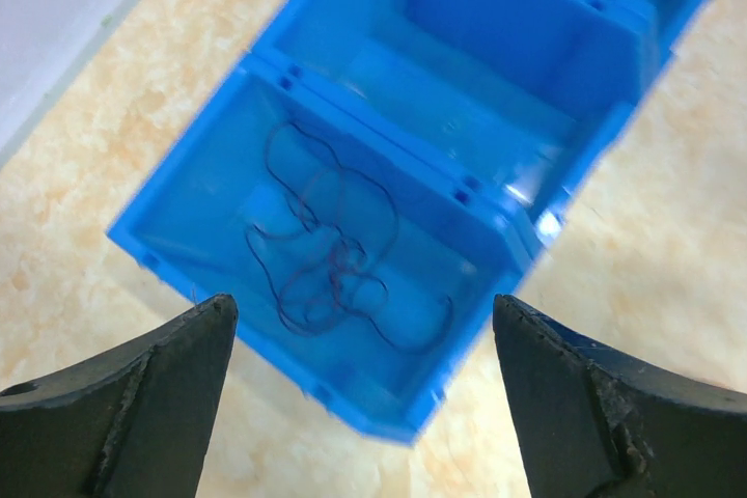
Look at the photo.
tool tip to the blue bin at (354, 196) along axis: 200 millimeters.
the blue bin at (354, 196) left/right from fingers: Left by 8 millimeters.
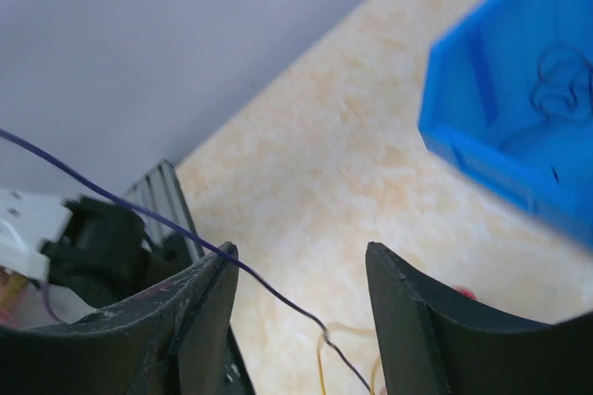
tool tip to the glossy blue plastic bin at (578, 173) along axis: 109 millimeters.
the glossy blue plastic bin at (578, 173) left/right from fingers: Right by 208 millimeters.
